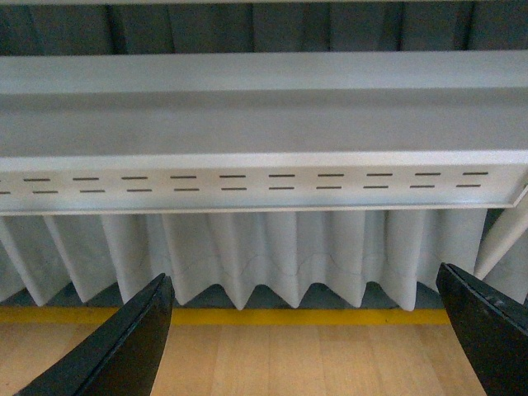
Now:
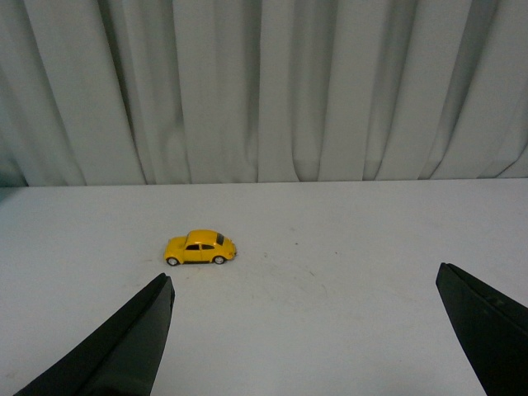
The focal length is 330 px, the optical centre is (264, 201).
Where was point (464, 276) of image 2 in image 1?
on the gripper
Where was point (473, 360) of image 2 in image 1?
on the gripper
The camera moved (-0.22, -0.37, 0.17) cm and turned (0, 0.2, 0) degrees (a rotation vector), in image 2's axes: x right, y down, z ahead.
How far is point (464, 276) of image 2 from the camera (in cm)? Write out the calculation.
In image 1: it moves with the camera, so can't triangulate
Depth ~ 8.9 cm
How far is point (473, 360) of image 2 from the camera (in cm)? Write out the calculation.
In image 1: it moves with the camera, so can't triangulate
Depth ~ 8.6 cm
